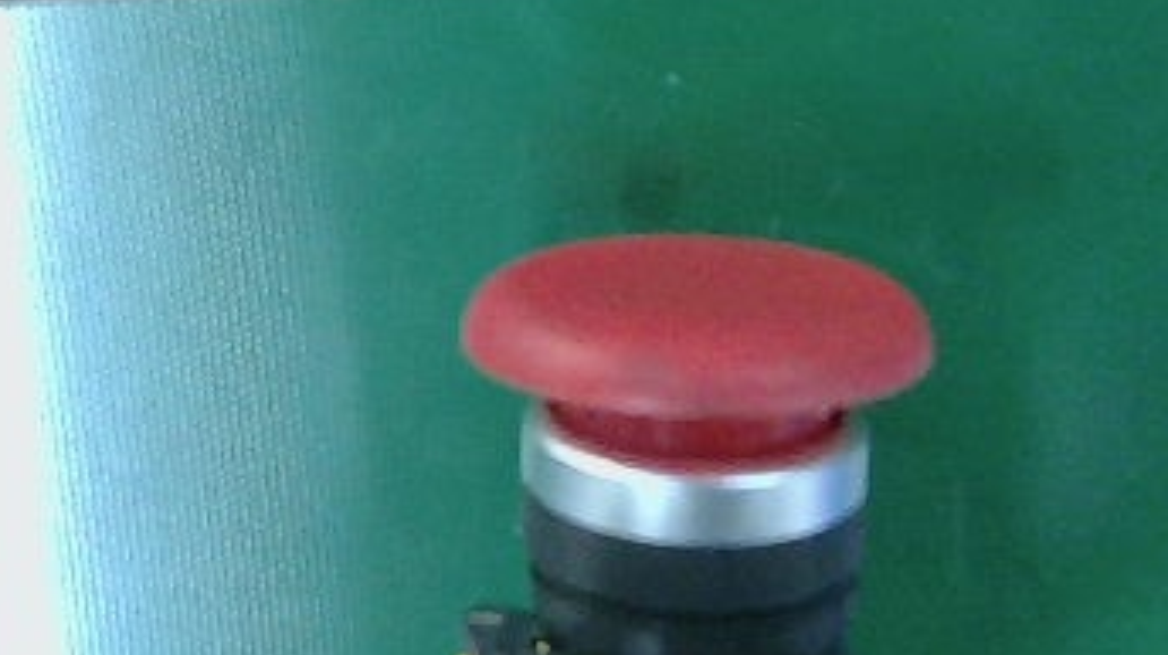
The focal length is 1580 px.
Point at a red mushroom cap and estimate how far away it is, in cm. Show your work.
Location: (694, 330)
Edges: (466, 351), (932, 351)
Span in pixels = 932 - 466 = 466 px
Actual span ~ 4.1 cm
Distance from the camera = focal length * actual span / span in pixels = 1580 * 4.1 / 466 = 13.9 cm
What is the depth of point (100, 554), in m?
0.174
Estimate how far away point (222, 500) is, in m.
0.172
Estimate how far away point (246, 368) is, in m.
0.169
